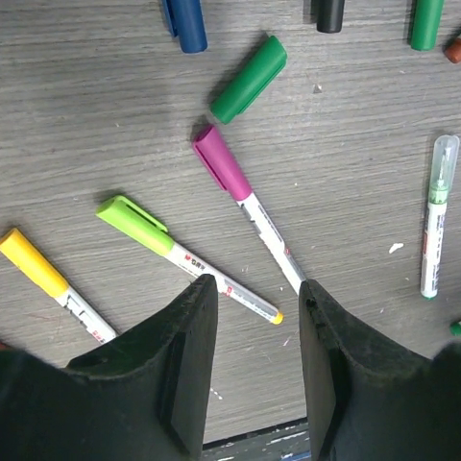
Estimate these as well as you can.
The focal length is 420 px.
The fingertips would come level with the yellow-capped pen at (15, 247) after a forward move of 38 millimetres.
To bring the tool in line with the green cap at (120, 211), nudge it left.
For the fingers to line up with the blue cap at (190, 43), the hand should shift 26 millimetres left.
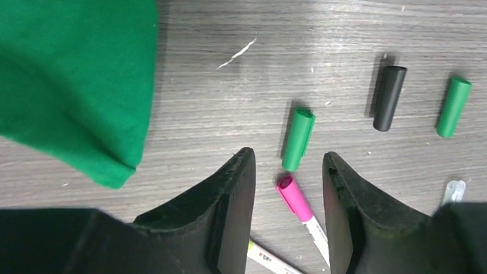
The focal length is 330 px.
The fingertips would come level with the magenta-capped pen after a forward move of 20 millimetres.
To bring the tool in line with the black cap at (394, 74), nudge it right.
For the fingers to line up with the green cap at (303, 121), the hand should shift 8 millimetres right.
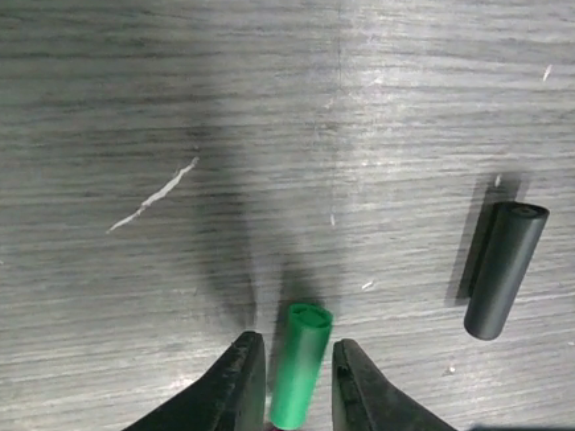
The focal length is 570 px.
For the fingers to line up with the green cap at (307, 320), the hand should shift 3 millimetres right.
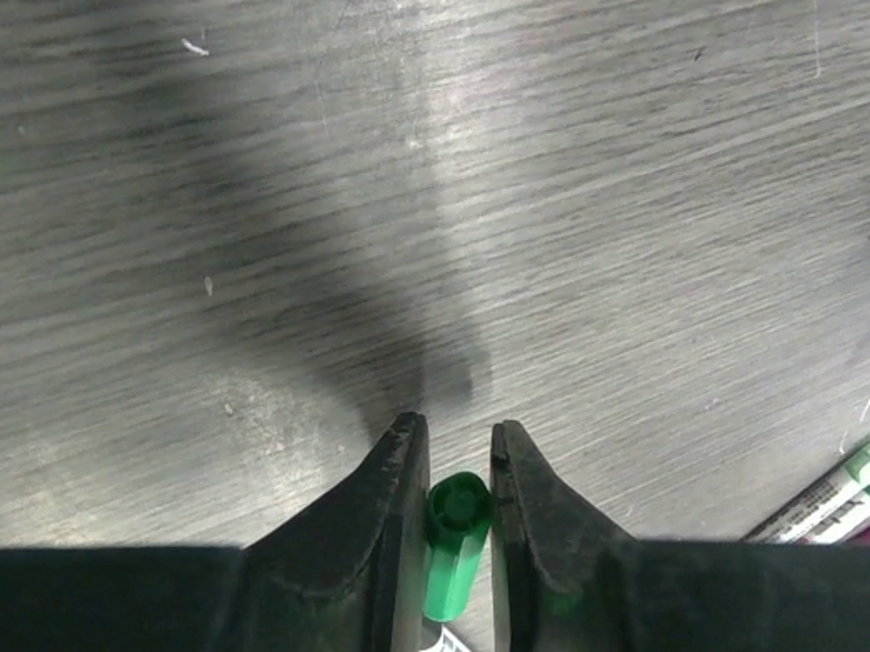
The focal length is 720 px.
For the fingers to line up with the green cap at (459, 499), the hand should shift 1 millimetre right.
